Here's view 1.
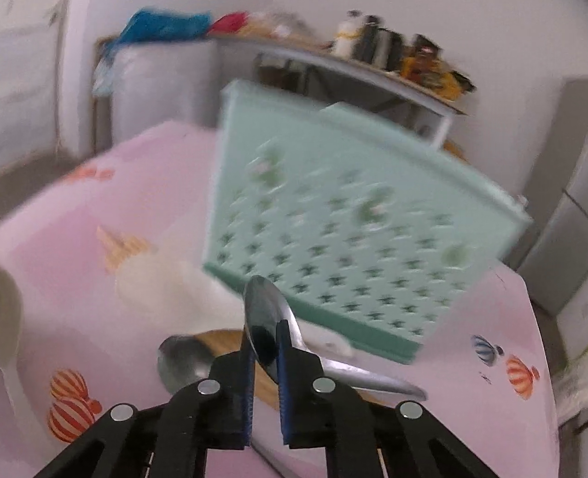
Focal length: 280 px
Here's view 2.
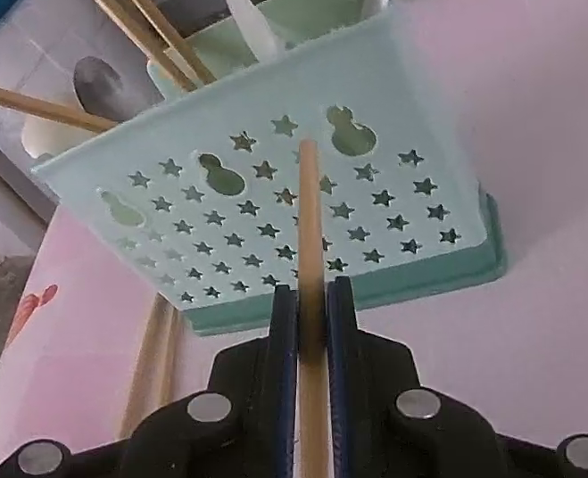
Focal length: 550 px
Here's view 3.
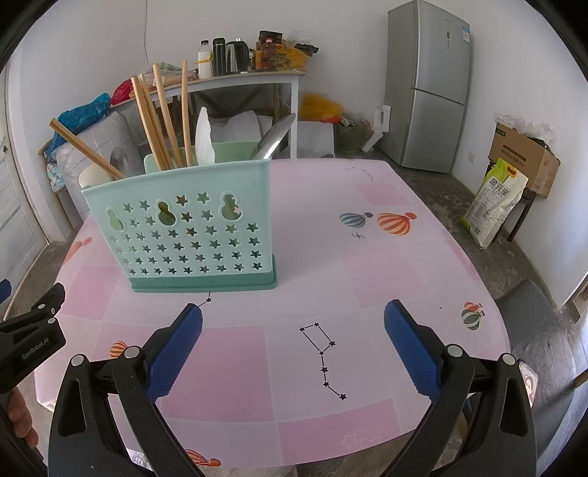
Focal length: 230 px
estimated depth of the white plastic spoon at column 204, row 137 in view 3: 15.1 cm
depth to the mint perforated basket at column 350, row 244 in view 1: 15.8 cm
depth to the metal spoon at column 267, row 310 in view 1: 11.4 cm
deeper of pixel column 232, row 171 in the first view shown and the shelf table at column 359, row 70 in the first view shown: The shelf table at column 359, row 70 in the first view shown
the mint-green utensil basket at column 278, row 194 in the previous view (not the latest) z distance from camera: 22.3 cm
